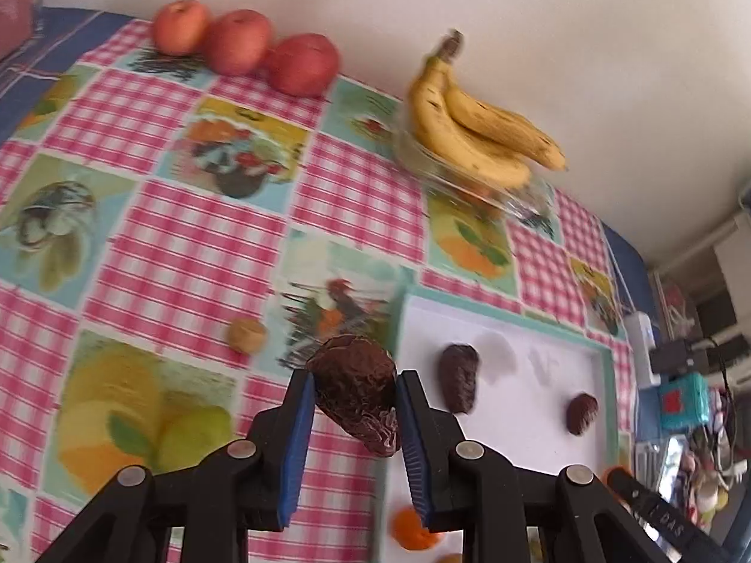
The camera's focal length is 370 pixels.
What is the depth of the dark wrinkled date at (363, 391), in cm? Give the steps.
True size: about 3.1 cm
Opposite edges: (336, 424), (392, 359)
Size in pixels = sqrt((392 - 336)^2 + (424 - 359)^2) = 86 px
Depth = focal length * true size / size in pixels = 370 * 3.1 / 86 = 13.3 cm
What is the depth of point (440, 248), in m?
0.34
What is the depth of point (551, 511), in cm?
6.2
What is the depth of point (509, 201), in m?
0.35
